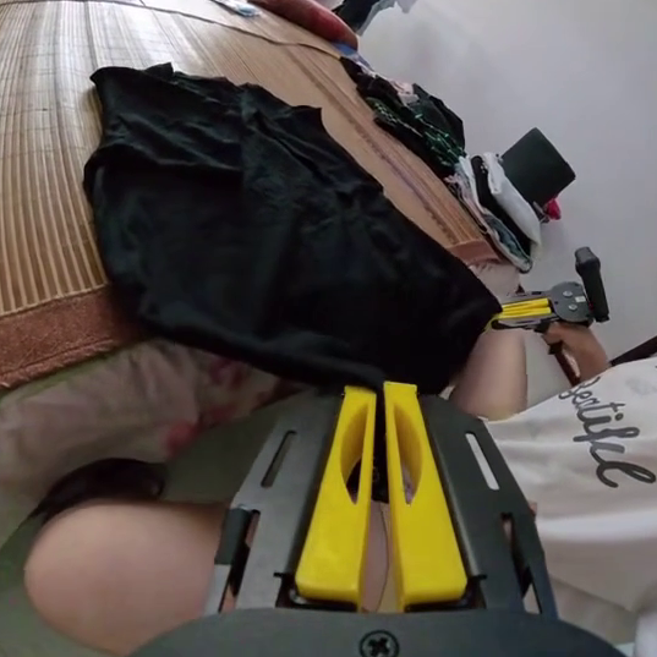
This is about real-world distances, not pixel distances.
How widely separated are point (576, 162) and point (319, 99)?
3167 mm

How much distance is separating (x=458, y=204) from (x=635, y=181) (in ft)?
9.785

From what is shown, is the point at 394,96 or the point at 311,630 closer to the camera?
the point at 311,630

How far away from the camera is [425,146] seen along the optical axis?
128.0 cm

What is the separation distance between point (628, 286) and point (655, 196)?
101.9 centimetres

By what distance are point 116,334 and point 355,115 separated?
116.3 cm

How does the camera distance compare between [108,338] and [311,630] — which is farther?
[108,338]

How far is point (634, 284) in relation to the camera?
2732mm

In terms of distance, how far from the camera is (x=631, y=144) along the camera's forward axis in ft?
7.648

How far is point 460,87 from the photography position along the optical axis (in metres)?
3.254

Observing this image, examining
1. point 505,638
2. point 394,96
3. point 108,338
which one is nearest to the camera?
point 505,638

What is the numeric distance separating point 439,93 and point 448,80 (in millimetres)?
199

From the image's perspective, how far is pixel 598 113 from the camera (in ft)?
8.010

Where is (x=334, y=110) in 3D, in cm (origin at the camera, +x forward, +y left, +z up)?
(107.9, 0.1, 74.6)

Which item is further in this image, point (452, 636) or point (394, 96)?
point (394, 96)

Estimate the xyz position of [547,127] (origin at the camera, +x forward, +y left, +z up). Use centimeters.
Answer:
(283.7, -213.4, 218.9)

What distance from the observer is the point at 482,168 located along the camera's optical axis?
1.257m

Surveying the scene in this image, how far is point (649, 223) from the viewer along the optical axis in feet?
8.068

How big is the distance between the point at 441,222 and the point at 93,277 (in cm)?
95.0

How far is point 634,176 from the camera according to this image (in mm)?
2421

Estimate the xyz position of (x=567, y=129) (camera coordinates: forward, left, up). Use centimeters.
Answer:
(271.0, -229.4, 216.1)

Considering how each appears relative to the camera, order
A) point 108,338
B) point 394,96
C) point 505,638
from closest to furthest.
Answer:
point 505,638, point 108,338, point 394,96

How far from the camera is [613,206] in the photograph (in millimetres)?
2658
